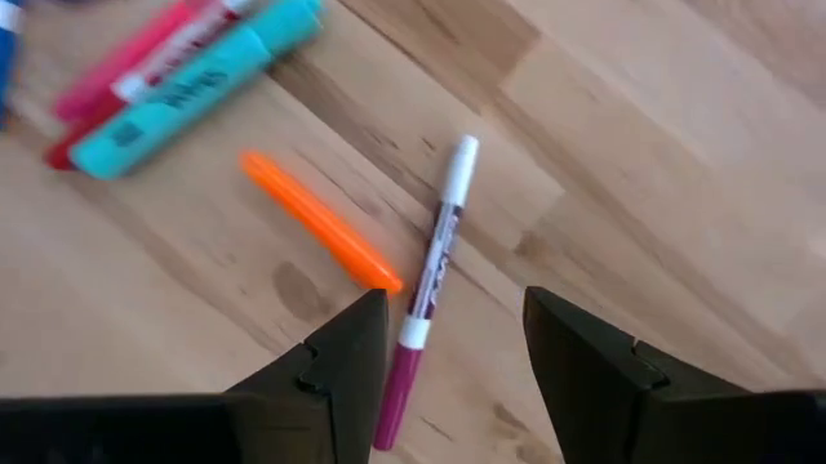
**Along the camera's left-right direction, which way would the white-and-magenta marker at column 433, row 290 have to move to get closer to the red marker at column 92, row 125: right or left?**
left

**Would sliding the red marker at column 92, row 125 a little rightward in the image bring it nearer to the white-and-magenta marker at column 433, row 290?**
yes

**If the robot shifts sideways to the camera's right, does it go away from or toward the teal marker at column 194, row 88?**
away from

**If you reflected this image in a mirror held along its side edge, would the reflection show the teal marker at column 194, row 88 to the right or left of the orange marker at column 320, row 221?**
right

